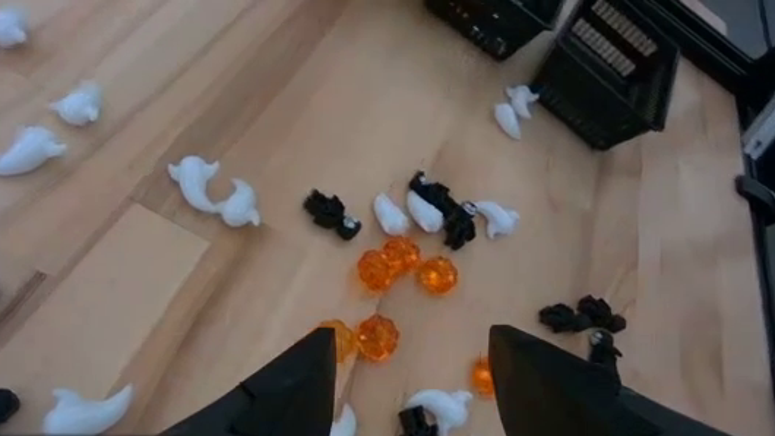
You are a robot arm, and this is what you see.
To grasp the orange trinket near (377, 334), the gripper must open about 2.2 centimeters.
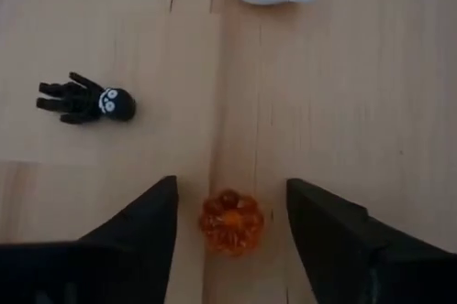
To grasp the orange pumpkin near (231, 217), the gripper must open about 2.2 centimeters.
